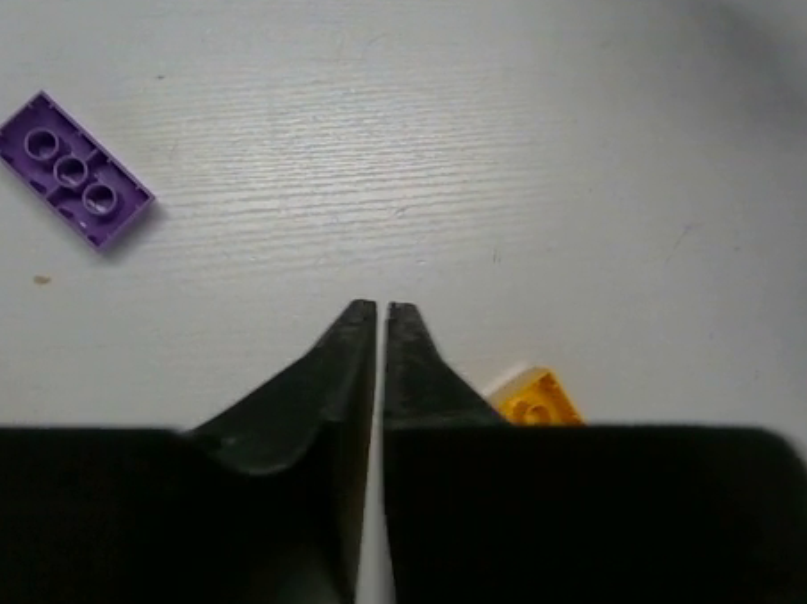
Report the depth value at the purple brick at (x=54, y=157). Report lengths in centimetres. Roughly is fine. 28 cm.
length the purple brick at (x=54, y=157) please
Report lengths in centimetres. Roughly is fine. About 7 cm, I think.
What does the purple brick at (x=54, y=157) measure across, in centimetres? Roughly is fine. 3 cm
